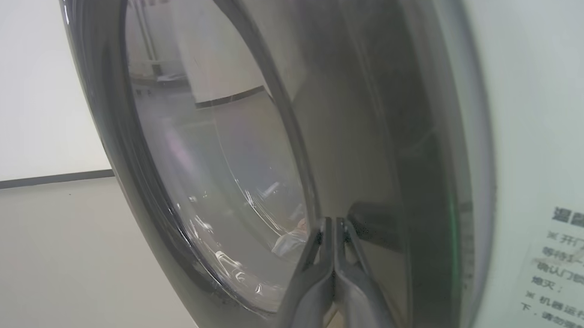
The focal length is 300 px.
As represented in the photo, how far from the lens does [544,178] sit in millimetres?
85

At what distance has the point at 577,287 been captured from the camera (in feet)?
0.28

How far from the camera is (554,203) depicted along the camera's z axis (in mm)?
85

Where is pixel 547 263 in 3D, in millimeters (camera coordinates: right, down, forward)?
(89, 34, 90)

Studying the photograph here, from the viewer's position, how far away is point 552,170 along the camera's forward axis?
0.08 m

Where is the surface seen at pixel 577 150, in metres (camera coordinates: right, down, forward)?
(0.083, -0.005, 0.078)

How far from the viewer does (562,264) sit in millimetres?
86

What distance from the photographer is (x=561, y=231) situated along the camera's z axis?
85mm

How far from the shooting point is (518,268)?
97 millimetres

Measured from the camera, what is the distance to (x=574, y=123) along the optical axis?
0.08m

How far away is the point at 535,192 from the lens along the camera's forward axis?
0.288 feet
